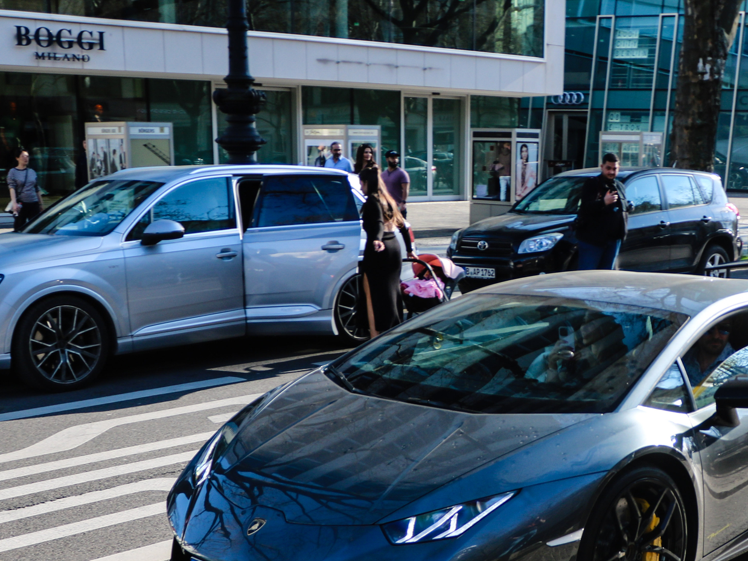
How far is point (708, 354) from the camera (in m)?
5.230
